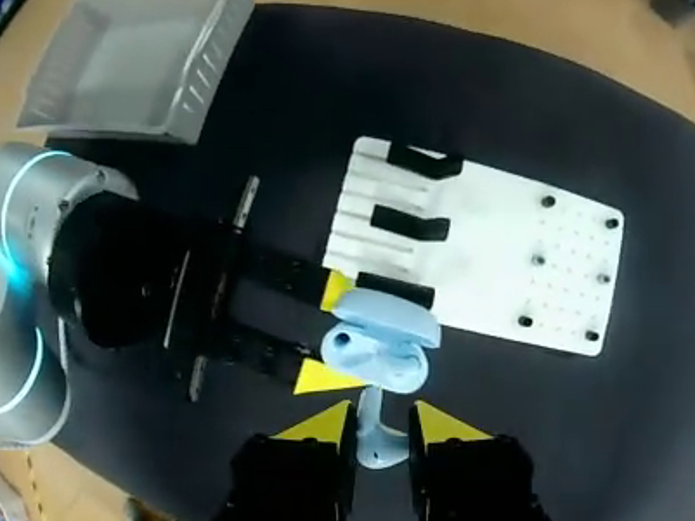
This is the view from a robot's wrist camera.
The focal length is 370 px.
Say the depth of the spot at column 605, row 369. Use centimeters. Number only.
30.8

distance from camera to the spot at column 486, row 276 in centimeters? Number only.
32.6

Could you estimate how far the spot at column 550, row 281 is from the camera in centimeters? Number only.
31.8

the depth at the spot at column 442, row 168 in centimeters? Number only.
31.2

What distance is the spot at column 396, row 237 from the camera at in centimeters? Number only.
33.8

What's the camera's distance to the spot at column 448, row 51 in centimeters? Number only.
35.2

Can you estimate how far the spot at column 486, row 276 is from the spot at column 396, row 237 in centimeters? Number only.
9.2

